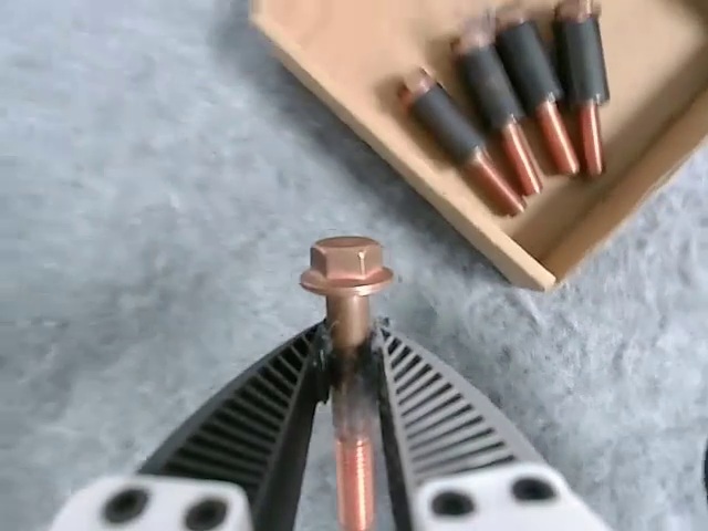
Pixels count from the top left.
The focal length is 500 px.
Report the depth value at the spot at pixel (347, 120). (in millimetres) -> 210
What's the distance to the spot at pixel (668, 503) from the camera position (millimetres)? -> 216
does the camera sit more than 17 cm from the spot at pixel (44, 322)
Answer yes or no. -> Yes.
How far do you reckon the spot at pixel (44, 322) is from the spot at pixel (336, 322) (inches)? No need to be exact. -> 7
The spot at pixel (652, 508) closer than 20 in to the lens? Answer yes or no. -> Yes.
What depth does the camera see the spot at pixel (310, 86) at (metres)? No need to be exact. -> 0.22
